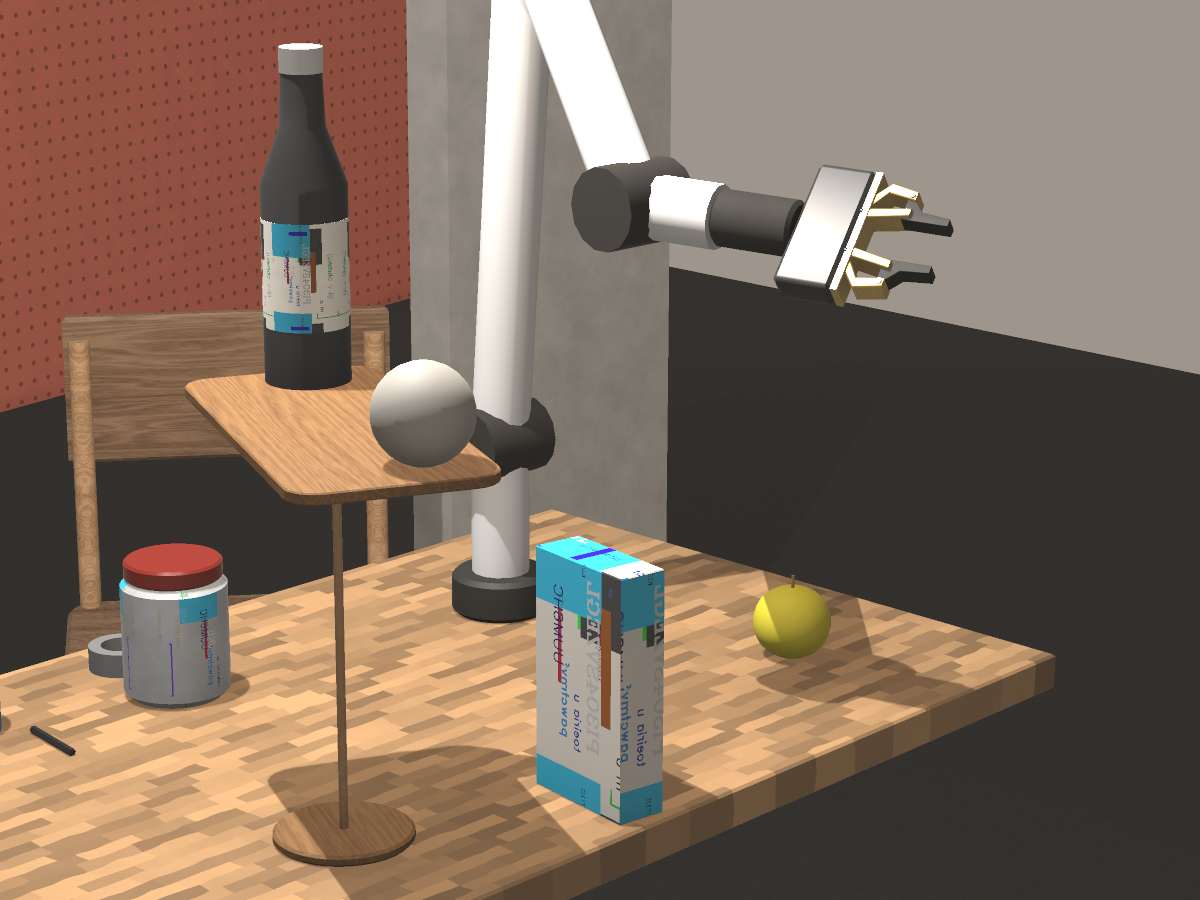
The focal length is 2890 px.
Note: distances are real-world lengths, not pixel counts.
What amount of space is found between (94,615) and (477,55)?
94.8 cm

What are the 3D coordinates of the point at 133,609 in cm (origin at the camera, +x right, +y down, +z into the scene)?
(-35.3, 12.1, 219.1)

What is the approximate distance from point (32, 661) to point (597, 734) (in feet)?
10.180

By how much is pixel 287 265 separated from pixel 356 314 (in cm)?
181.5

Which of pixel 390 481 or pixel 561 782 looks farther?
pixel 561 782

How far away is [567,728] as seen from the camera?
79.83 inches

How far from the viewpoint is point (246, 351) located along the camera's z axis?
3759mm

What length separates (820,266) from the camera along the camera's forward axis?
6.655 ft

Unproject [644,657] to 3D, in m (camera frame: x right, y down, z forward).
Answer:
(0.030, 0.142, 1.977)

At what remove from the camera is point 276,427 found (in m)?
1.887

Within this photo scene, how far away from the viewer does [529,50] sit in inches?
89.20

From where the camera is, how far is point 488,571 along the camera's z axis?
2405mm

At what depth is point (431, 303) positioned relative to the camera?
4126mm

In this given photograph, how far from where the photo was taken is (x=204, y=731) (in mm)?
2165

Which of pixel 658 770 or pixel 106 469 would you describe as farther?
pixel 106 469

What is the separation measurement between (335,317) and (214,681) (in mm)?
377

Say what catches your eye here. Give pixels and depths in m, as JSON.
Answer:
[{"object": "ball", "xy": [423, 413], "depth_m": 1.762}, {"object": "jar", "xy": [175, 626], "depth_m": 2.186}]

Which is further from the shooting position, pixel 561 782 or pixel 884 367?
pixel 884 367
